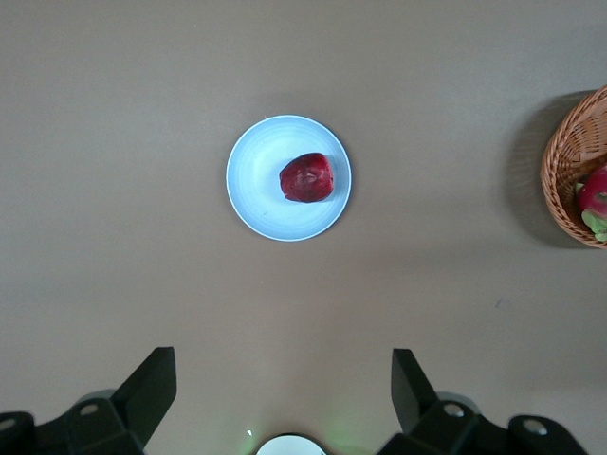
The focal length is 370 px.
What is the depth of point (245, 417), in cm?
69.9
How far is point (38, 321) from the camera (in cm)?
67.7
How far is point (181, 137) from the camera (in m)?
0.599
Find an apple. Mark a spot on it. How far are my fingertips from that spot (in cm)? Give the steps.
Where the fingertips would meet: at (283, 370), depth ≈ 16.4 cm
Apple: at (305, 178), depth ≈ 53.7 cm
Forward = object depth - fingertip depth = 53.7 - 16.4 = 37.3 cm
Right of the fingertips ≈ 0.9 cm
Down from the fingertips ≈ -13.9 cm
Distance = √(forward² + right² + down²) = √(37.3² + 0.9² + (-13.9)²) = 39.8 cm
